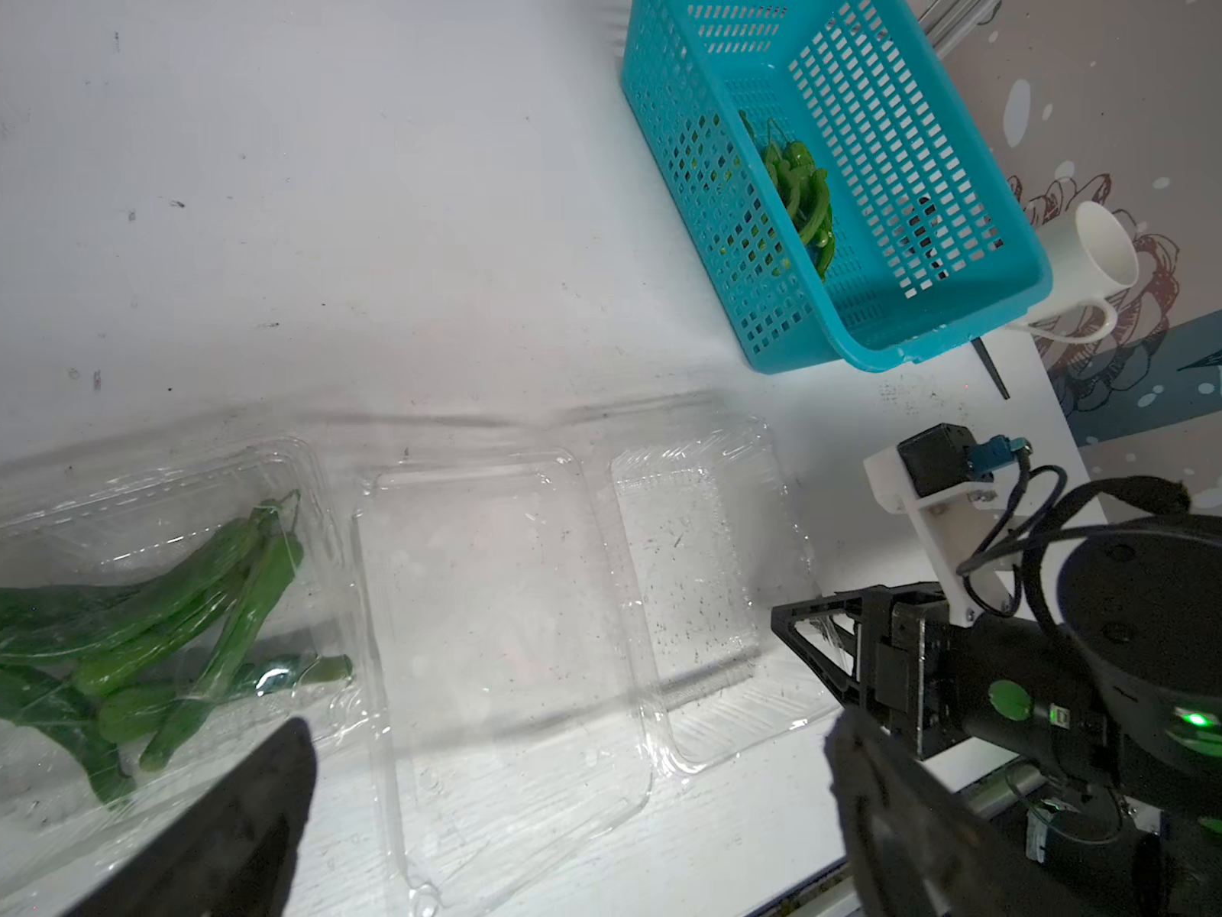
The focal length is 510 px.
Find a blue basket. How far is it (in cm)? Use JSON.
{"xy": [832, 68], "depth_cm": 48.2}
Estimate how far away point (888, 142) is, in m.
0.461
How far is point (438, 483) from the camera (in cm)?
31.1
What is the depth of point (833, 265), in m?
0.475
